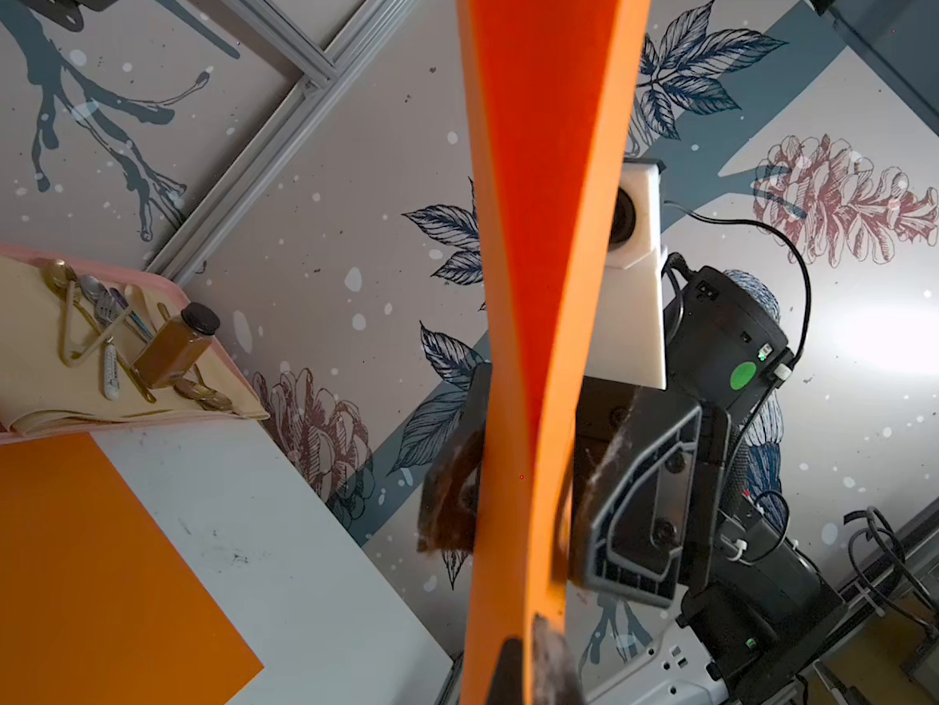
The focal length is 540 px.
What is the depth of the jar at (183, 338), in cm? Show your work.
Physical size ≈ 11.8 cm
Opposite edges: (146, 384), (209, 308)
Size in the image = √((209 − 146)² + (384 − 308)²) = 99 px
Distance = focal length × physical size ÷ size in the image = 540 × 11.8 ÷ 99 = 64.4 cm
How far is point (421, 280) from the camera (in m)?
0.818
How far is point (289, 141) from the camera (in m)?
0.835
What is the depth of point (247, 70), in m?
0.758
